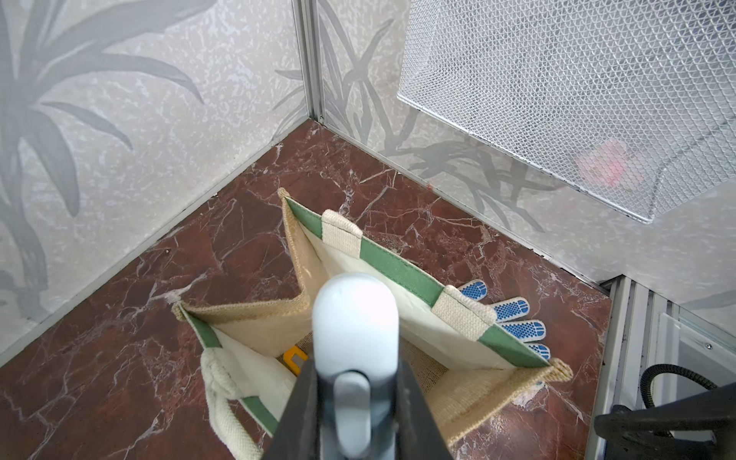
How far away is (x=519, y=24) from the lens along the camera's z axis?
0.305 m

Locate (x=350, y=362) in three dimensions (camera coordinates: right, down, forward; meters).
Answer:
(-0.005, 0.037, 0.076)

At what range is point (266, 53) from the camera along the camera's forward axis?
0.493 m

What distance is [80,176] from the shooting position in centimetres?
35.3

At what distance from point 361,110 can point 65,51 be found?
45.4 cm

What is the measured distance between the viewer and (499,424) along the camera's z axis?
356mm

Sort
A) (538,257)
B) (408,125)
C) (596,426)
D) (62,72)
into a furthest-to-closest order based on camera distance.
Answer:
(408,125) → (538,257) → (62,72) → (596,426)

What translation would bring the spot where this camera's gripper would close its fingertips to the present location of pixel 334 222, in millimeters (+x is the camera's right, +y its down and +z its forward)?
(-28, -55, 128)

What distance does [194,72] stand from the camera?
40.7 centimetres

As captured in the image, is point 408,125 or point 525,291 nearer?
point 525,291

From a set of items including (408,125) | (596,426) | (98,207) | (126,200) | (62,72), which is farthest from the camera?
(408,125)

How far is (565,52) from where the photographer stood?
0.945ft

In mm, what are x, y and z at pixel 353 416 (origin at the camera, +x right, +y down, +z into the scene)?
(-4, 51, 75)

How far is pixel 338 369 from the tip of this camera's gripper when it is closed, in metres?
0.023

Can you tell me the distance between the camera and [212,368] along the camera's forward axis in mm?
162

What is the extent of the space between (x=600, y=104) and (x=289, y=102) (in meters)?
0.559

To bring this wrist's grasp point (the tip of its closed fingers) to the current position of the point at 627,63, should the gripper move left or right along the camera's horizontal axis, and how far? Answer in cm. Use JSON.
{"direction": "right", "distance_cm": 26.7}

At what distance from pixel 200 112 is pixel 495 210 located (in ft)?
1.953

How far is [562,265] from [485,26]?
44.9 centimetres

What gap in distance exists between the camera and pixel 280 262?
1.466 feet

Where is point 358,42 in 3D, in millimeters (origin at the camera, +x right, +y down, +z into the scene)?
(-14, -331, 490)

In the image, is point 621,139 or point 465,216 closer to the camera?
point 621,139

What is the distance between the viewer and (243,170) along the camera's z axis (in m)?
0.539

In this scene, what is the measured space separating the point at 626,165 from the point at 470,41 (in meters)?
0.239

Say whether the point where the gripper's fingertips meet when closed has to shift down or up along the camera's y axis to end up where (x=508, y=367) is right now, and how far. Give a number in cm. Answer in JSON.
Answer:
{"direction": "down", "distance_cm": 4.9}

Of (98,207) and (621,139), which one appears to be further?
(98,207)

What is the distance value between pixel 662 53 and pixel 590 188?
12.8 cm
